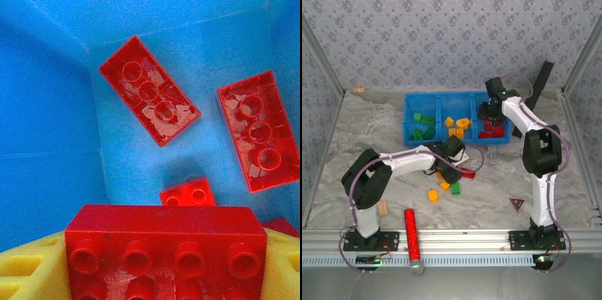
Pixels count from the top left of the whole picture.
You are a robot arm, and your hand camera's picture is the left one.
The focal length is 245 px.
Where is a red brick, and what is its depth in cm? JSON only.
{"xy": [162, 218], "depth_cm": 7.9}
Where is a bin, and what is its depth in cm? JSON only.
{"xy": [22, 125], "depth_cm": 10.8}
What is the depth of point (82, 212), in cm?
8.4
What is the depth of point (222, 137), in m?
0.164
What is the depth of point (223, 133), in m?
0.163
